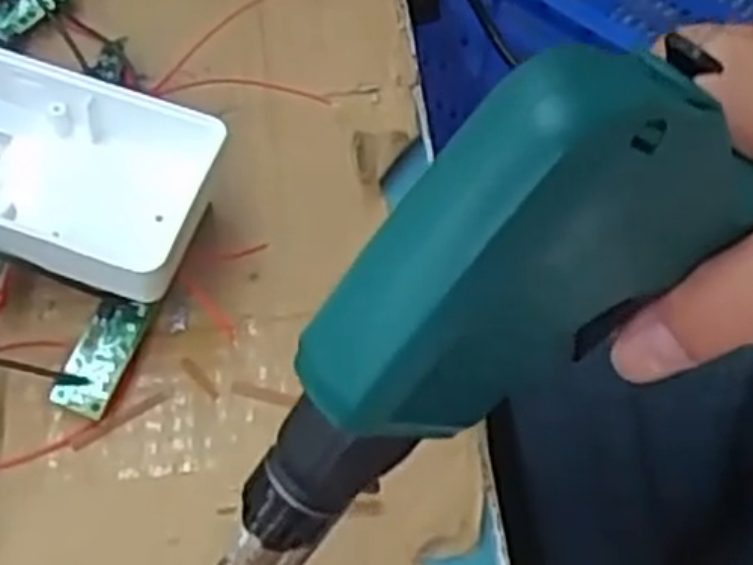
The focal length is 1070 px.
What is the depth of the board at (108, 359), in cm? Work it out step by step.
Edge pixels: (131, 302), (73, 413)
Actual size ≈ 3.7 cm
Size in the image = √((131 − 73)² + (413 − 302)²) = 125 px
Distance = focal length × actual size ÷ size in the image = 1070 × 3.7 ÷ 125 = 31.7 cm
